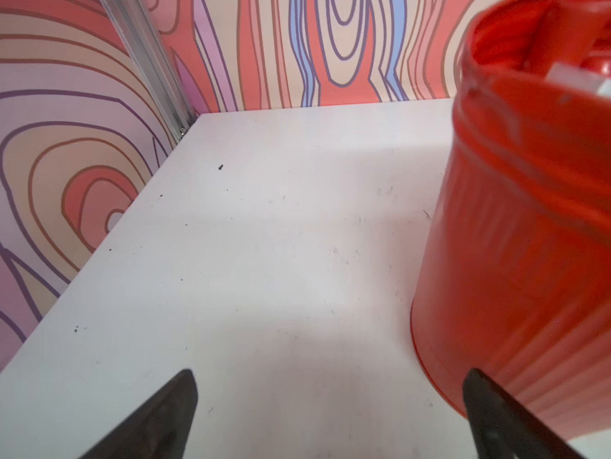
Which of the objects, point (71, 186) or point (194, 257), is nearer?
point (194, 257)

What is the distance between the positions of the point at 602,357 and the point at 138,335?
0.244 metres

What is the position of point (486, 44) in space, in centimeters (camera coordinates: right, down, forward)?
(5.9, -5.6, 8.5)

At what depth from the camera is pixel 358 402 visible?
15.1cm

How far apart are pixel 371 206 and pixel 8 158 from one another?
32.6cm

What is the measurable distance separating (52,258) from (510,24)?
392mm

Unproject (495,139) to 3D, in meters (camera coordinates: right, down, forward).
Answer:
(0.045, -0.020, 0.061)

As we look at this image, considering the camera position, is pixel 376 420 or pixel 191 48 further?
pixel 191 48

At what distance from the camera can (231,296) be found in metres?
0.213

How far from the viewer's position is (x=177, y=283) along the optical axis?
231 mm

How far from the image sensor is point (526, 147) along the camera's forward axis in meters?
0.054

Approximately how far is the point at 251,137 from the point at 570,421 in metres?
0.366

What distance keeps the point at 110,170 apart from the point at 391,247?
348 mm

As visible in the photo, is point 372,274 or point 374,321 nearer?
point 374,321

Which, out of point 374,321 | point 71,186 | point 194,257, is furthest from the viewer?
point 71,186

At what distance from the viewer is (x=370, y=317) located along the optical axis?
18.1cm

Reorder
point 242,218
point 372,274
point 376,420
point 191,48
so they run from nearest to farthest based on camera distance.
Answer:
1. point 376,420
2. point 372,274
3. point 242,218
4. point 191,48

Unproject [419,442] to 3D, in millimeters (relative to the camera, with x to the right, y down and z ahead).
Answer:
(59, 102, 134)

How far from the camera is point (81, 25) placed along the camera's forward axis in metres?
0.332

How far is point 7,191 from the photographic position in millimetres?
265

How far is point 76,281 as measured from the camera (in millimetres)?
252

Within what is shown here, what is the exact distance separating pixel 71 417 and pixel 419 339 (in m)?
0.214

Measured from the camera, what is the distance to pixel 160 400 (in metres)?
0.081
